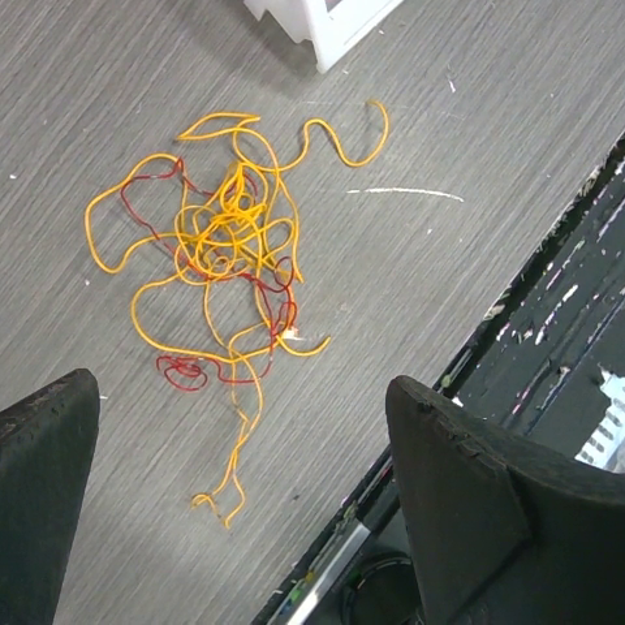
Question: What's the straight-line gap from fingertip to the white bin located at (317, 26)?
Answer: 22.5 cm

